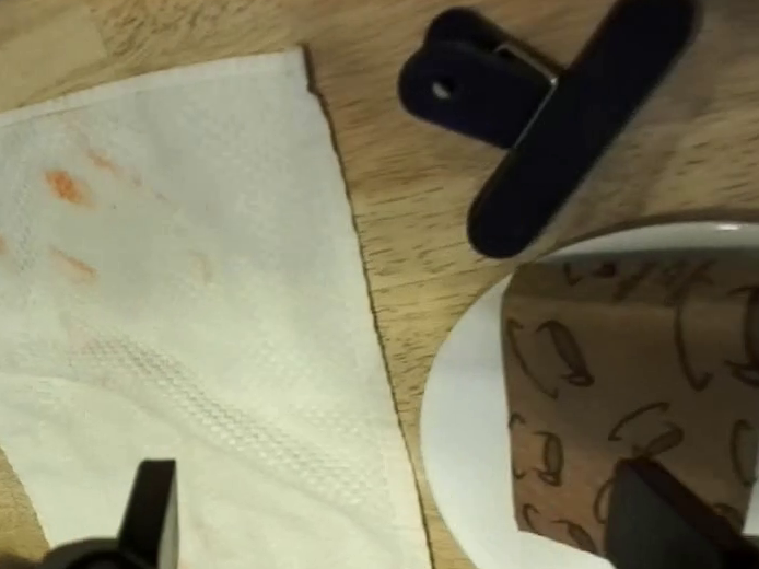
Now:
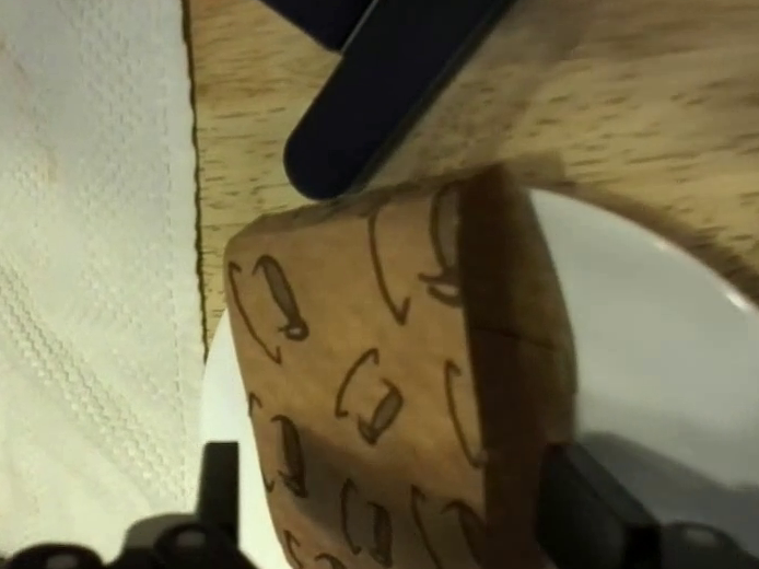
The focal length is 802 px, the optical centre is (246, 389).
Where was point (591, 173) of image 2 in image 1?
[739, 194]
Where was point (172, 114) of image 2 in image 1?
[330, 209]
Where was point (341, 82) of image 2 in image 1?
[518, 170]
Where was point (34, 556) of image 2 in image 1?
on the gripper
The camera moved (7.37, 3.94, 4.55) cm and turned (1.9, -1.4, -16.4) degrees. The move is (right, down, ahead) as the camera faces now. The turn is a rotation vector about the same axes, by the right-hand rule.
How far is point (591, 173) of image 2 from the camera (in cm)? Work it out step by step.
In image 1: (739, 194)
Lens distortion: small
Corrected for the turn = (739, 194) rotated by (-1.9, 1.4, 16.4) degrees = (796, 370)
Shift in x = 796 - 591 = 205 px
Pixels from centre = 796 - 246 = 550 px
Depth = (focal length * move right - pixels from centre * move ahead) / shift = (802 * 7.37 - 550 * 4.55) / 205 = (5910.74 - 2502.5) / 205 = 3408.24 / 205 = 16.6 cm
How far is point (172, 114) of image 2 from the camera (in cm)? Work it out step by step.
In image 1: (330, 209)
Lens distortion: small
Corrected for the turn = (330, 209) rotated by (-1.9, 1.4, 16.4) degrees = (393, 269)
Shift in x = 393 - 172 = 221 px
Pixels from centre = 393 - 246 = 147 px
Depth = (focal length * move right - pixels from centre * move ahead) / shift = (802 * 7.37 - 147 * 4.55) / 221 = (5910.74 - 668.85) / 221 = 5241.89 / 221 = 23.7 cm
